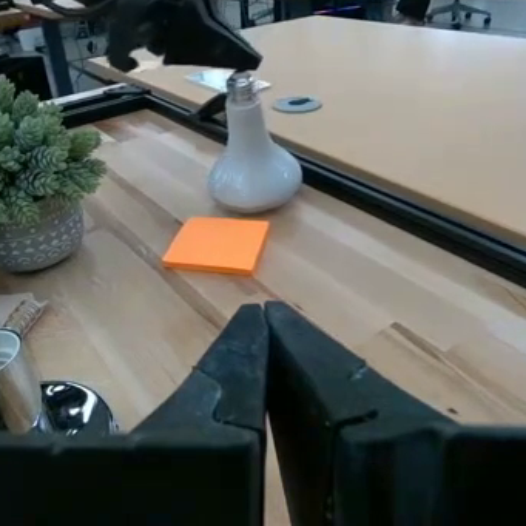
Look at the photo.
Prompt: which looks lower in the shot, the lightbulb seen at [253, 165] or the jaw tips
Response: In the shot, the jaw tips appear lower than the lightbulb seen at [253, 165].

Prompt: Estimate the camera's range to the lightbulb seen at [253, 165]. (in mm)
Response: Somewhere near 453 millimeters.

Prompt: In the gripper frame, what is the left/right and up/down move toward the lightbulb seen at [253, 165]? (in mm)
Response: Move 18 millimeters right and 39 millimeters down.

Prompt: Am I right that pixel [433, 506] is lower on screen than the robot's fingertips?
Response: Yes.

